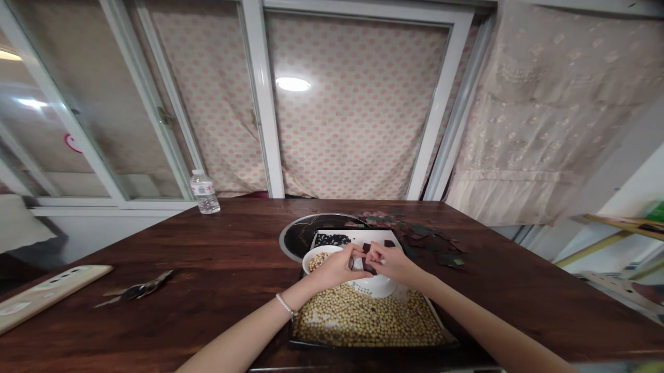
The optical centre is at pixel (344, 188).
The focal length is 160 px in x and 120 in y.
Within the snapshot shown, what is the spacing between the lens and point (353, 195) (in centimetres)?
95.4

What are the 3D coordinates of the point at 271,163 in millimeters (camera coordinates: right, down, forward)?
(-338, -156, 762)

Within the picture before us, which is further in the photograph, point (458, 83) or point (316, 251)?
point (458, 83)

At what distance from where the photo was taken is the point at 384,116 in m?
0.760

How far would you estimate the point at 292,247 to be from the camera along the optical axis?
0.462 metres

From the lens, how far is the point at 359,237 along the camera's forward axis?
51.6 cm

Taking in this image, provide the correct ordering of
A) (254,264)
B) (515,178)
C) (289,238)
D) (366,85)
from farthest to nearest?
(515,178) → (366,85) → (289,238) → (254,264)

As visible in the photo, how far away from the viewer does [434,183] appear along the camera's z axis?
35.25 inches

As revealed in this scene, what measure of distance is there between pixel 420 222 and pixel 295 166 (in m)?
0.668

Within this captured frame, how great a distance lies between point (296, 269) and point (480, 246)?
535mm

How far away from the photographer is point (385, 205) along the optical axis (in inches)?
31.94

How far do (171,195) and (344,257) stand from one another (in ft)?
3.616

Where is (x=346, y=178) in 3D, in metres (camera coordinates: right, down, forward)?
(0.012, -0.074, 0.891)

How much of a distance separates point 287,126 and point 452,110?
773mm

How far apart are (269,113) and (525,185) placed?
4.367 ft

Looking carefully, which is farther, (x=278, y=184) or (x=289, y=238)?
(x=278, y=184)

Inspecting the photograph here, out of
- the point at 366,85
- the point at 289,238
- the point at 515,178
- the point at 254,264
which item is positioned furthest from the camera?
the point at 515,178

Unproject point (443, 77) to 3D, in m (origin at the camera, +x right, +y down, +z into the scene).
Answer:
(0.399, -0.595, 0.658)

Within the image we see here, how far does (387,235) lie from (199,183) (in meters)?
0.704

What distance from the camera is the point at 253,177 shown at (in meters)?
0.833

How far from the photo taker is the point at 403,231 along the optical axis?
21.84 inches

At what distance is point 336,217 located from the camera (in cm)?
64.8

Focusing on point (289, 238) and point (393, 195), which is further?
point (393, 195)
